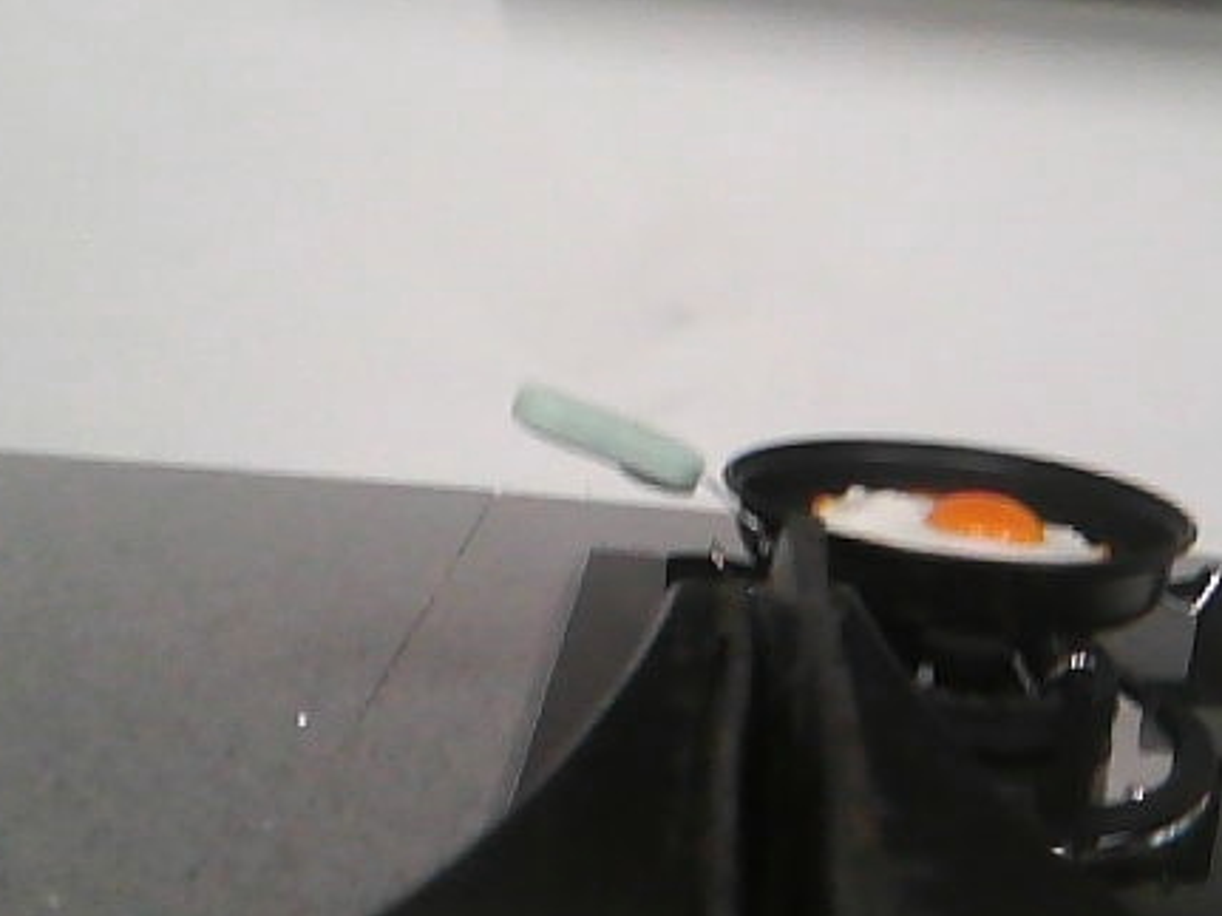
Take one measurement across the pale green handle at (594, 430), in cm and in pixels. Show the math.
Actual size: about 6.2 cm
Opposite edges: (516, 396), (698, 476)
Apparent size = sqrt((698 - 516)^2 + (476 - 396)^2) = 199 px
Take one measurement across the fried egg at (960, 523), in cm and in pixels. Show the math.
Actual size: about 10.1 cm
Opposite edges: (814, 515), (1077, 530)
Apparent size = sqrt((1077 - 814)^2 + (530 - 515)^2) = 263 px
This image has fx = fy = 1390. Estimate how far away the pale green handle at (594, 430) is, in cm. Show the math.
Distance = focal length * actual size / apparent size = 1390 * 6.2 / 199 = 43.3 cm
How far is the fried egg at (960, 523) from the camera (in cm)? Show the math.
Distance = focal length * actual size / apparent size = 1390 * 10.1 / 263 = 53.4 cm
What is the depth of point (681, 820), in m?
0.081
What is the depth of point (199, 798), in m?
0.416
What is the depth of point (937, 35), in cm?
71.6
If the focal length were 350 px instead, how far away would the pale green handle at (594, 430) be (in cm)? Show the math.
Distance = focal length * actual size / apparent size = 350 * 6.2 / 199 = 10.9 cm
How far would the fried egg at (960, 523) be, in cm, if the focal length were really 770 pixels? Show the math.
Distance = focal length * actual size / apparent size = 770 * 10.1 / 263 = 29.6 cm
